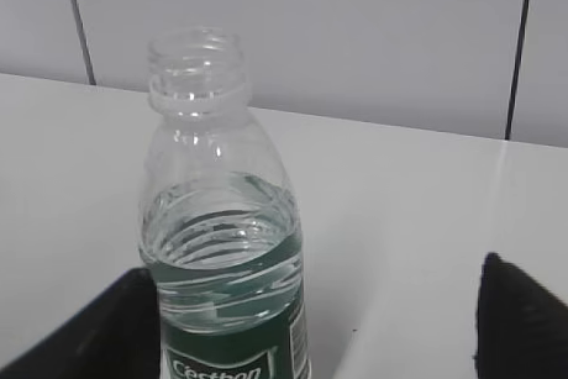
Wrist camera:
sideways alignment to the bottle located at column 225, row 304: left 3.1 centimetres
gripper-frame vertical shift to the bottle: down 5.6 centimetres
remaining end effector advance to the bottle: 7.3 centimetres
